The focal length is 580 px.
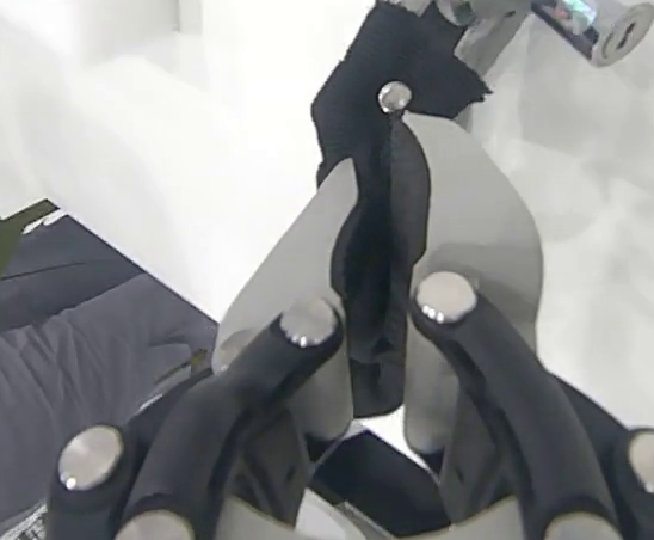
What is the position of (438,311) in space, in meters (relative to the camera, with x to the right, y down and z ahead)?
(0.017, 0.006, 0.087)

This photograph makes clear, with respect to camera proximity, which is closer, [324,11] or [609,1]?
[609,1]

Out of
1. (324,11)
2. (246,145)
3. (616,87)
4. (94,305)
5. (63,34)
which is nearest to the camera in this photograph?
(616,87)

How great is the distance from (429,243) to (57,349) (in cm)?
95.6

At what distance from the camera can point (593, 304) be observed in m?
0.195

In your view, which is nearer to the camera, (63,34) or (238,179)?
(63,34)

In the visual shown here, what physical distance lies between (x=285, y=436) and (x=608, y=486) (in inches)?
1.72

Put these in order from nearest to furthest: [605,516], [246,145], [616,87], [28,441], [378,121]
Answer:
[605,516] < [378,121] < [616,87] < [246,145] < [28,441]

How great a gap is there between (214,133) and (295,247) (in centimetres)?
19.1

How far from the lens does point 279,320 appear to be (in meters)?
0.096

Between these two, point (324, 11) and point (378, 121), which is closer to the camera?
point (378, 121)

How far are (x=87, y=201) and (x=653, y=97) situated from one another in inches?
15.33

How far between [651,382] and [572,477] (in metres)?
0.157

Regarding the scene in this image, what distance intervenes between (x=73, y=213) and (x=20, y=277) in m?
0.580

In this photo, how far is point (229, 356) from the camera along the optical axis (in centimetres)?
9.4

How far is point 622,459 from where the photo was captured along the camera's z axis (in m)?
0.072

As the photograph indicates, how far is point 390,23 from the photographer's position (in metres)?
0.117

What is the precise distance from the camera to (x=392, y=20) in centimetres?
11.7

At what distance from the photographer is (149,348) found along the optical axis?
1030mm

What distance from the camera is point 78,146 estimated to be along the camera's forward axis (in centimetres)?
39.1

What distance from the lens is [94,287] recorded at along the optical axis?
1.037m

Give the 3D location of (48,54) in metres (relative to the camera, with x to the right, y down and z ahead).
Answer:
(-0.172, -0.131, 0.346)

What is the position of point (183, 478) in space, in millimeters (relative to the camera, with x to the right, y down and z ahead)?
(-16, 24, 72)
